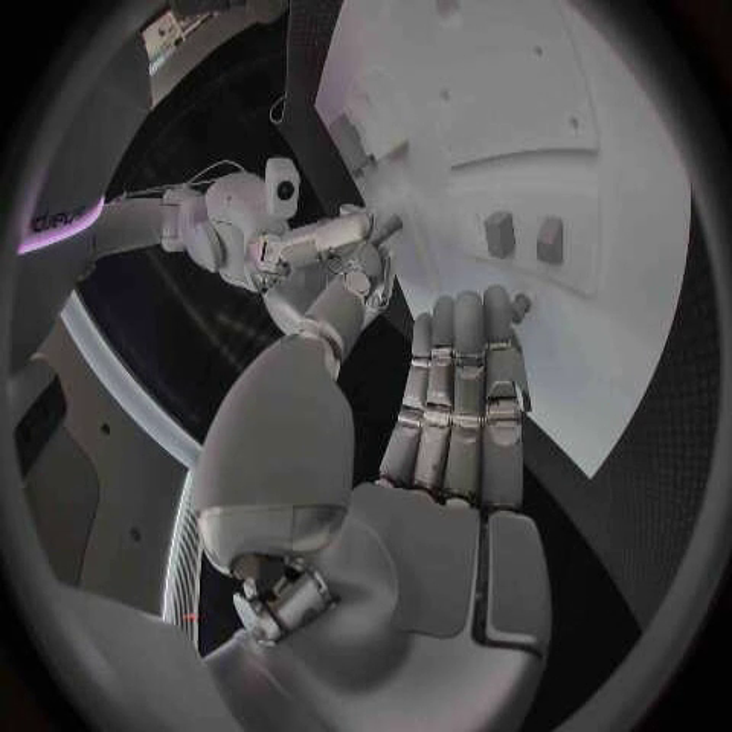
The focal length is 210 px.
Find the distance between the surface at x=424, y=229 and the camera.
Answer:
206mm
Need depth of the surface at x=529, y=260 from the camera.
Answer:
106mm
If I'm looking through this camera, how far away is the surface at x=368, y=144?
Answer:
172mm
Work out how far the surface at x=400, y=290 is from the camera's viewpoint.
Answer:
412mm
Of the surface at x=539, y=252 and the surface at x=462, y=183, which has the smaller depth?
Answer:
the surface at x=539, y=252
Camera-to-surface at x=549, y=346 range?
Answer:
132mm
